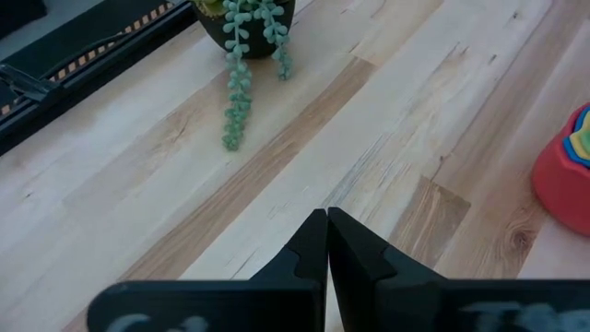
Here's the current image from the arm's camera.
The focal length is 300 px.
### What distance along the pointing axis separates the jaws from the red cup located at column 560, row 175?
7.7 centimeters

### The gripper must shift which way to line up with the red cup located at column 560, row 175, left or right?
right

